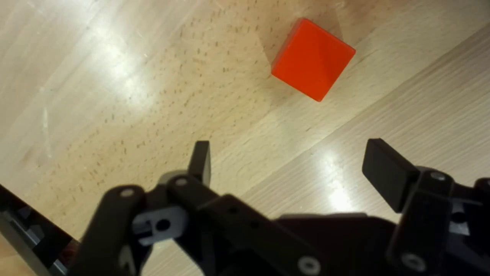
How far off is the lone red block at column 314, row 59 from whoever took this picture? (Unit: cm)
16.6 centimetres
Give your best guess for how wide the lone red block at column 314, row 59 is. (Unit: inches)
1.5 inches
